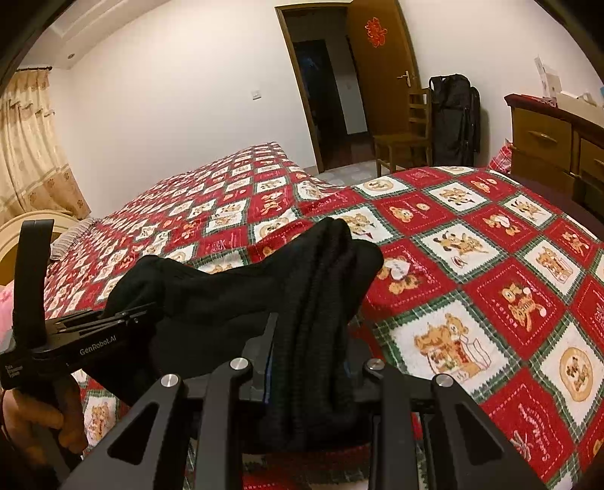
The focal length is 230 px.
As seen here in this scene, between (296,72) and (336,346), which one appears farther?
(296,72)

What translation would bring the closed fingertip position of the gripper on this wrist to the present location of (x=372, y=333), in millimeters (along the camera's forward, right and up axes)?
(33, 49, -18)

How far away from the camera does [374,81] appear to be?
1.834 meters

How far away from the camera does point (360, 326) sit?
17.0 cm

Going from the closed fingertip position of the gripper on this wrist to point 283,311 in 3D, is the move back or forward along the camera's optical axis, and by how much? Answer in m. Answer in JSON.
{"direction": "back", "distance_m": 0.021}

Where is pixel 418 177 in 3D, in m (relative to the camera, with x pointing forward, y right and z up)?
(0.365, 0.205, 0.150)

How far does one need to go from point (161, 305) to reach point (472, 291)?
0.923ft

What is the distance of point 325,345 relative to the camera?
0.094 m

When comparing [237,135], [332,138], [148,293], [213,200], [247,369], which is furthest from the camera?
[332,138]

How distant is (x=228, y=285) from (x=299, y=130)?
2.409 metres

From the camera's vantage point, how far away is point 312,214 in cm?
32.6

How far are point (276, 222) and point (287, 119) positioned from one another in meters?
2.181

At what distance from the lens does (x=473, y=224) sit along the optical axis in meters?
0.241

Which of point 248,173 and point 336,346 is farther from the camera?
point 248,173

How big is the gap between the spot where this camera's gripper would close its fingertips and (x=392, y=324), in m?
0.076

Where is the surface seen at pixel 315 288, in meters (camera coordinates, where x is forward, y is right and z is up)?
(0.122, 0.006, -0.015)

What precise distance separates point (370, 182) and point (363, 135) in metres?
4.046

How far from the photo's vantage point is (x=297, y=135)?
2175 mm

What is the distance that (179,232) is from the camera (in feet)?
1.503

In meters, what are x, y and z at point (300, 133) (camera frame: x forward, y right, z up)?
(2.173, -0.047, 1.318)

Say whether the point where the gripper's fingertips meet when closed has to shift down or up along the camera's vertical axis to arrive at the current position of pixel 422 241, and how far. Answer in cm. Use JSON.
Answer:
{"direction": "up", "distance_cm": 5.7}

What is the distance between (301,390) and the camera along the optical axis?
7.8cm

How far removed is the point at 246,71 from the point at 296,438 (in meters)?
2.567

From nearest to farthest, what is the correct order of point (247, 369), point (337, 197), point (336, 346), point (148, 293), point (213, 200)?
point (247, 369) < point (336, 346) < point (148, 293) < point (337, 197) < point (213, 200)

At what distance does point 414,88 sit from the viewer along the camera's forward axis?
141.0 centimetres

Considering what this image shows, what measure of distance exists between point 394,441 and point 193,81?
101.91 inches
